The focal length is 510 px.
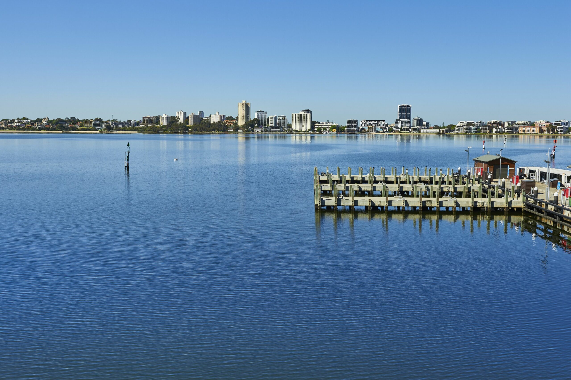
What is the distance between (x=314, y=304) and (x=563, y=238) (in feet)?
70.0

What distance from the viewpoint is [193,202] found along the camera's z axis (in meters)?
49.1

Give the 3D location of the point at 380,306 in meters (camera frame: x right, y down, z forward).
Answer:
(3.99, 4.88, 21.61)

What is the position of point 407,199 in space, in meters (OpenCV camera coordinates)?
(10.04, 0.82, 42.50)

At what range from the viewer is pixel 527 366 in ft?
55.1

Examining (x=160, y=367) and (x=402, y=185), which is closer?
(x=160, y=367)

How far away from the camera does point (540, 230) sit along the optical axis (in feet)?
120

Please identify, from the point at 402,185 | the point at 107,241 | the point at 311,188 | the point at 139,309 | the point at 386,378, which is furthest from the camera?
the point at 311,188

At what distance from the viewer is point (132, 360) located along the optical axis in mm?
17250

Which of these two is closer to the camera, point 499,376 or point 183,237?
point 499,376

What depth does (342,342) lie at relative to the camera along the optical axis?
725 inches

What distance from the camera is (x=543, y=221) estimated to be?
3916 cm

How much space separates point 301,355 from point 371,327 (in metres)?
3.50

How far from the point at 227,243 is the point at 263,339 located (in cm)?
1392

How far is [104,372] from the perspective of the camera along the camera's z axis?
16.5 metres

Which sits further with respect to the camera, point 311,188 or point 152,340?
point 311,188

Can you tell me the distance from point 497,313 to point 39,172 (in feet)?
244

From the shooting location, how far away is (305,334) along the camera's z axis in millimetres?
19000

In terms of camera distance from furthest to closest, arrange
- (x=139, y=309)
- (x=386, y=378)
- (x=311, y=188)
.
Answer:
1. (x=311, y=188)
2. (x=139, y=309)
3. (x=386, y=378)

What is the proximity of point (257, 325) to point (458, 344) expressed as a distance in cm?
736

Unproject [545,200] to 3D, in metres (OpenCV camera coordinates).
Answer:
(19.24, 0.80, 38.06)

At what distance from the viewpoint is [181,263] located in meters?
27.7

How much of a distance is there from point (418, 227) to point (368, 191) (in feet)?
58.7
